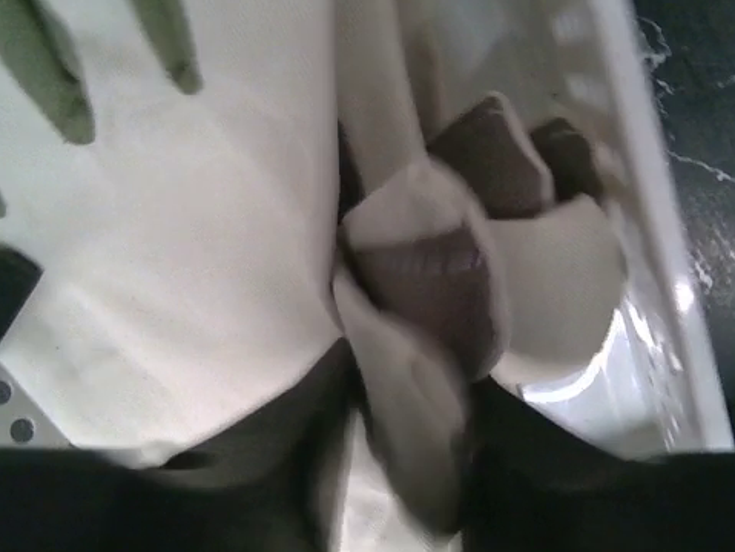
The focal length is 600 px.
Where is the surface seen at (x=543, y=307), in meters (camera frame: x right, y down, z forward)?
(0.034, 0.006, 0.114)

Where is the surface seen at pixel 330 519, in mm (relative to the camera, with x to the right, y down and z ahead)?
(-6, 38, 95)

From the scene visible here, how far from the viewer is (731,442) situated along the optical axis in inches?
7.98

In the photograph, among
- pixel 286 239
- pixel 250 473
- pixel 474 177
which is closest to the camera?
pixel 250 473

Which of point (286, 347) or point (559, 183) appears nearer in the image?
point (559, 183)

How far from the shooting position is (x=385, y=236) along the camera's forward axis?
0.348 feet

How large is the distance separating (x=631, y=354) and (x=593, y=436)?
0.034 m

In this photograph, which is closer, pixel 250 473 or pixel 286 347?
pixel 250 473

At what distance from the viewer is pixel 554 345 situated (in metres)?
0.116

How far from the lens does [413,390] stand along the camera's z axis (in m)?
0.100

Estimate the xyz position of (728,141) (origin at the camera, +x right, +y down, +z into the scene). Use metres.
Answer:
(0.109, -0.041, 0.173)

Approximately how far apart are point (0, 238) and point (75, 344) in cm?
3.3

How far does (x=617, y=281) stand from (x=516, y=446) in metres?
0.055

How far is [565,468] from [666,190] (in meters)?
0.141

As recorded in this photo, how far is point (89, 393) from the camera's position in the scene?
177 mm

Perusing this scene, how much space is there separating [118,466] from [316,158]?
0.107 metres

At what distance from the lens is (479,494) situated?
8.2cm

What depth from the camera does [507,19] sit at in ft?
0.511

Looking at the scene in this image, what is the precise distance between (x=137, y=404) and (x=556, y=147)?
137mm

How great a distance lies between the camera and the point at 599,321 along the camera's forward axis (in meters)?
0.119

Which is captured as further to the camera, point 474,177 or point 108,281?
point 108,281

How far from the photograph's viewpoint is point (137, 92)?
140 mm

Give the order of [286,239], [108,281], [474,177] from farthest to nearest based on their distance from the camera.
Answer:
[108,281] → [286,239] → [474,177]
